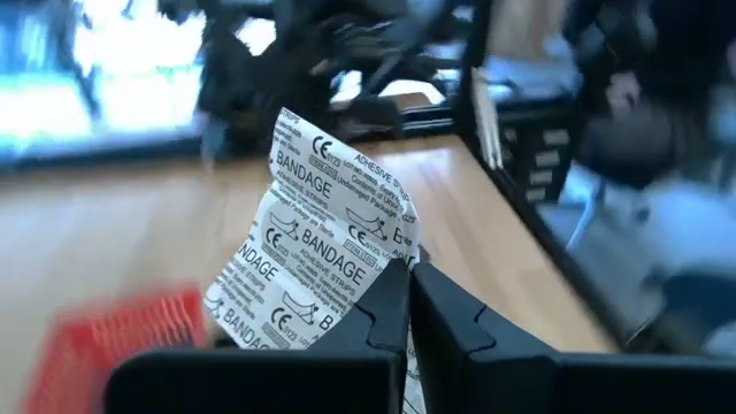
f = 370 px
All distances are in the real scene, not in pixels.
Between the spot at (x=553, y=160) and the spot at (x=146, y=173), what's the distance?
70 centimeters.
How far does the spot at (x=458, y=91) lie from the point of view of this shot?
60 centimeters.
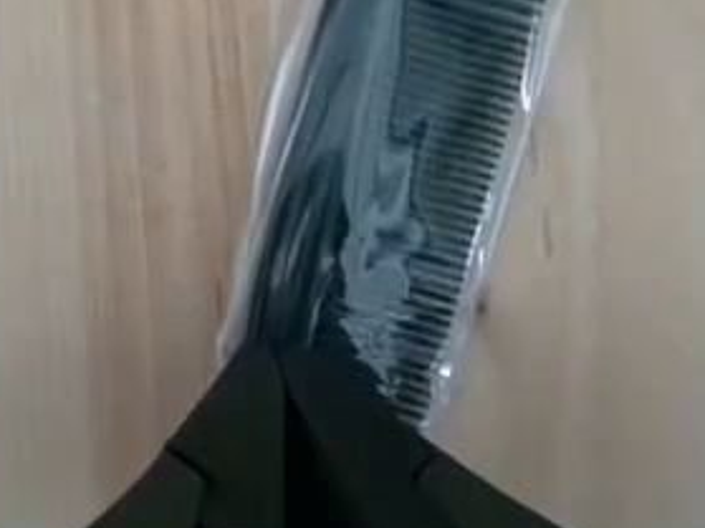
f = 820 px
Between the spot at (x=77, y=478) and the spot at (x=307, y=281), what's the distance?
4 centimeters.
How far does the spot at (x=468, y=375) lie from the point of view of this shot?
11 centimeters.
